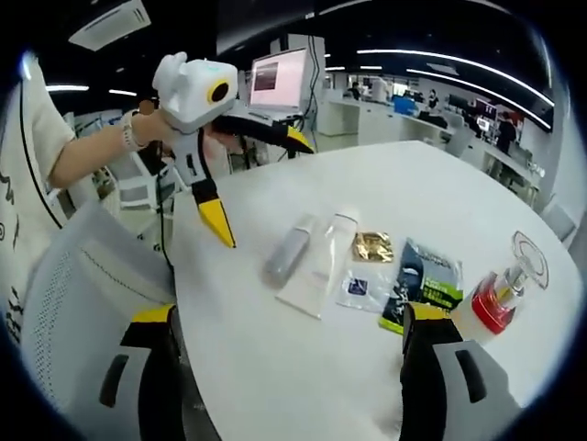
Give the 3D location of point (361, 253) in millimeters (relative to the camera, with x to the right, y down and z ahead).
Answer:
(105, 47, 271)

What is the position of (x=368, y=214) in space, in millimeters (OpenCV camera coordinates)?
(146, -13, 346)

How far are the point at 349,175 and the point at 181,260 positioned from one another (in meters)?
0.432

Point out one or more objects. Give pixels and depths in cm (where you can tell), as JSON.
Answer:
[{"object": "lit monitor", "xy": [278, 78], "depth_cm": 56.6}, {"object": "pale mesh chair", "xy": [64, 312]}]

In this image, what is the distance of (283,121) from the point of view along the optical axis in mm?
541

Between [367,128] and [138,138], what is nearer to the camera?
[138,138]

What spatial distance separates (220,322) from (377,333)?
181 millimetres

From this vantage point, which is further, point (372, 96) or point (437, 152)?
point (372, 96)

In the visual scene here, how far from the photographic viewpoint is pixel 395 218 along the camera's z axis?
0.333 meters

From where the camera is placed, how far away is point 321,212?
357 millimetres

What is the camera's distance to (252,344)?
0.581ft

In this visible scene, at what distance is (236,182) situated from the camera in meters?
0.477

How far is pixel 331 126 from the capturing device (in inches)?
127.07

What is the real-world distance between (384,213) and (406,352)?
0.319 metres

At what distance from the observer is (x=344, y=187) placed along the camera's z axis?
1.403 ft

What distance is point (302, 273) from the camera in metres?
0.233

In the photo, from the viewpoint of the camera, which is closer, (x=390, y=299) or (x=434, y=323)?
(x=434, y=323)

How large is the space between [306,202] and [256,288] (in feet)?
0.686
